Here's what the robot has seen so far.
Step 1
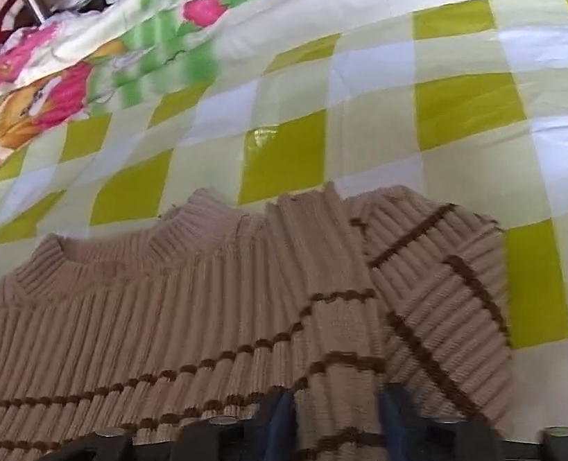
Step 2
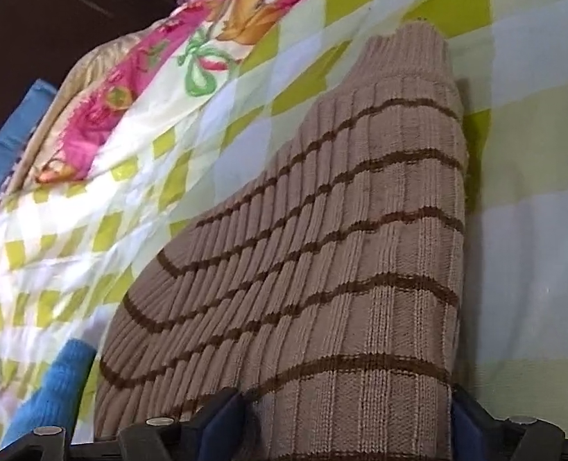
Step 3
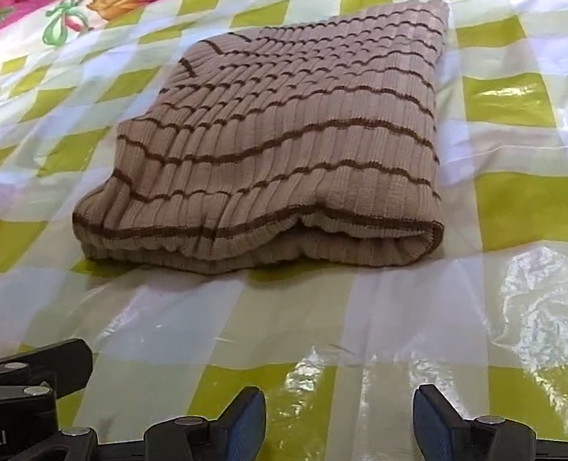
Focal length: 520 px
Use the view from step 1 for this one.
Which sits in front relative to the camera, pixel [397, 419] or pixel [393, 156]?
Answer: Pixel [397, 419] is nearer.
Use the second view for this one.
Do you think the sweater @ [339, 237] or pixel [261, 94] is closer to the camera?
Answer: Pretty sure it's the sweater @ [339, 237].
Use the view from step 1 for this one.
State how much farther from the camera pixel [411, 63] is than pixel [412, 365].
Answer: Just about 6.2 in.
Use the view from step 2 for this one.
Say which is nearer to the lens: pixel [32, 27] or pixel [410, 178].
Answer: That's pixel [410, 178].
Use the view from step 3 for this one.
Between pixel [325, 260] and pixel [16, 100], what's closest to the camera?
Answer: pixel [325, 260]
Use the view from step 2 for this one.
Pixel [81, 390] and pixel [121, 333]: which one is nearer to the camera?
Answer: The nearer one is pixel [121, 333].
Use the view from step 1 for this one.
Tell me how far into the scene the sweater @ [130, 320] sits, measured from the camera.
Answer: The sweater @ [130, 320] sits about 8.3 in away.
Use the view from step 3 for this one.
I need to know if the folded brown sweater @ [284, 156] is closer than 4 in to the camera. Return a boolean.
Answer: false
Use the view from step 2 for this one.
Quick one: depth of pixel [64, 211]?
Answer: Around 31.2 in.
